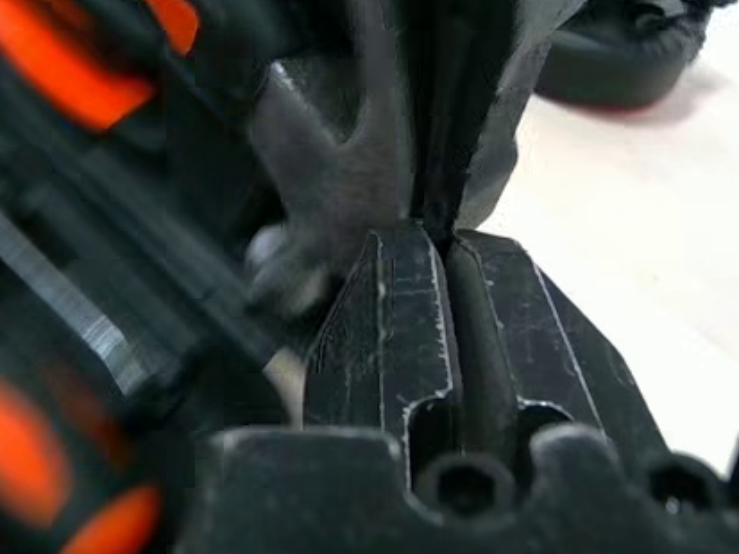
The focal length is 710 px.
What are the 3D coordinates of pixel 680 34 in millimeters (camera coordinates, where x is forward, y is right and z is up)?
(417, 190, 148)

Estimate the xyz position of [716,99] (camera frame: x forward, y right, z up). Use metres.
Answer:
(0.489, 0.247, 0.127)

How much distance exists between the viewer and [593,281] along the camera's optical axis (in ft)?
0.938

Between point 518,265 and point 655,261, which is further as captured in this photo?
point 655,261

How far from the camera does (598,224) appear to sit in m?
0.319

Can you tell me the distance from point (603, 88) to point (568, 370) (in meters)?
0.369

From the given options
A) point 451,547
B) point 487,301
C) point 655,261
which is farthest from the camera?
point 655,261

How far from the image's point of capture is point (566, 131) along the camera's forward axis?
0.378m

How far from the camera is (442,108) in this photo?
9.1 centimetres

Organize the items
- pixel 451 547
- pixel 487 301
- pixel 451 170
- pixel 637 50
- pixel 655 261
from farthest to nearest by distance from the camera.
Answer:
pixel 637 50 > pixel 655 261 > pixel 451 170 > pixel 487 301 > pixel 451 547

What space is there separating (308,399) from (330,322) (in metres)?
0.012

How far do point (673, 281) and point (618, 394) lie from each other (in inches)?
10.31

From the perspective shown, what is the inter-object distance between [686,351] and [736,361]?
0.077ft

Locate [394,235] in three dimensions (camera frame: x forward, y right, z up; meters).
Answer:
(0.093, 0.003, 0.006)

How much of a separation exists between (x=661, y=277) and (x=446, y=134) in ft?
0.796

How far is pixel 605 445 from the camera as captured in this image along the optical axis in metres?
0.063

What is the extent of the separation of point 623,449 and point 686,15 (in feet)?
1.536

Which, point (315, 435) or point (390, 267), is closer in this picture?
point (315, 435)

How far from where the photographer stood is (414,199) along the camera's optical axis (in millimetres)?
106

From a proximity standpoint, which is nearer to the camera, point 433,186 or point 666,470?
point 666,470

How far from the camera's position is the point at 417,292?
3.11 inches

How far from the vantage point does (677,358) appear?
270 millimetres

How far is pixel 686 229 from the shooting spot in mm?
342
